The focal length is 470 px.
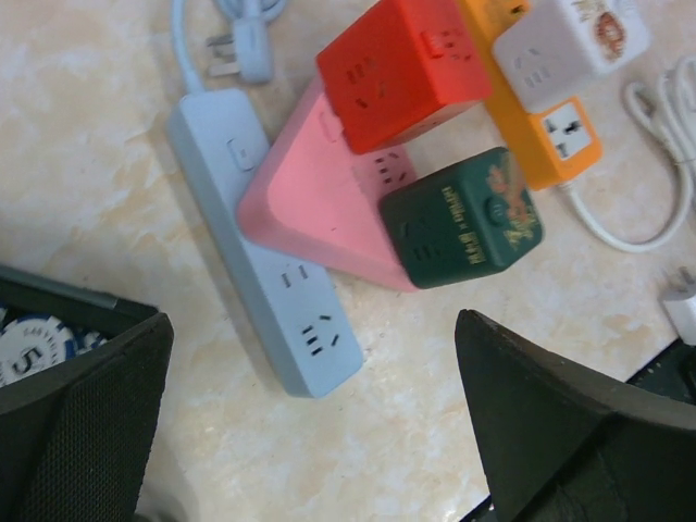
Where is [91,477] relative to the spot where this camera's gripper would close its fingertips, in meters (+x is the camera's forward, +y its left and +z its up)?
(-0.061, 0.040, -0.023)

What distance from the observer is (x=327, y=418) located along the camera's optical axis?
28.5cm

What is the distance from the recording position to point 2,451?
2.41 inches

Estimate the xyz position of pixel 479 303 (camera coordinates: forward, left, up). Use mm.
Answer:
(336, -91, -30)

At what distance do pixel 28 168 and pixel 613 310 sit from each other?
1.367 ft

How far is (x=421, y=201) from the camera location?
0.24 meters

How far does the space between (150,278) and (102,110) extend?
98mm

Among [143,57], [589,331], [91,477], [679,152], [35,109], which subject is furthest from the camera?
[679,152]

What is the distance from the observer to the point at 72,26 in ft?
0.82

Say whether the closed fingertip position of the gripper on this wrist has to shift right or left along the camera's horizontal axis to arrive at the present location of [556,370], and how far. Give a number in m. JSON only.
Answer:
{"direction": "right", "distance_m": 0.053}

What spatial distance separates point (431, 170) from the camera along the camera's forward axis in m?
0.33

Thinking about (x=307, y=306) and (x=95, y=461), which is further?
(x=307, y=306)

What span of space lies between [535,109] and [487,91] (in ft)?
0.26

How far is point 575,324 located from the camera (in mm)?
368

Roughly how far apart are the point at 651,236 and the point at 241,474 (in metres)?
0.38

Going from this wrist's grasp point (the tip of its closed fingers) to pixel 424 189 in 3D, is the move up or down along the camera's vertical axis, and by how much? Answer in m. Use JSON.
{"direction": "up", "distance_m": 0.055}

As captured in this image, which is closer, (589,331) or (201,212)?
(201,212)

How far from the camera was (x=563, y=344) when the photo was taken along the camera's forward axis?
1.187ft

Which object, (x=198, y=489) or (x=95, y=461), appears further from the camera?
(x=198, y=489)

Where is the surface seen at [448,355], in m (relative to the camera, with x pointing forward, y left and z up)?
(0.323, -0.067, -0.064)

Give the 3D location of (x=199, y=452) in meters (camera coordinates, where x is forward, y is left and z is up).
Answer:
(0.254, 0.082, -0.106)

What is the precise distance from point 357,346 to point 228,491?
10.8cm

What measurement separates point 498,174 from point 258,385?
17.5 centimetres

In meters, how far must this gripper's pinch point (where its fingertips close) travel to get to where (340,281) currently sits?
0.15

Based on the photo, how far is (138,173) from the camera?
0.26 metres

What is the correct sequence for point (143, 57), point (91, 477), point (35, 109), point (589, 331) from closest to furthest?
point (91, 477), point (35, 109), point (143, 57), point (589, 331)

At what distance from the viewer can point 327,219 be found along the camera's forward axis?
0.778 feet
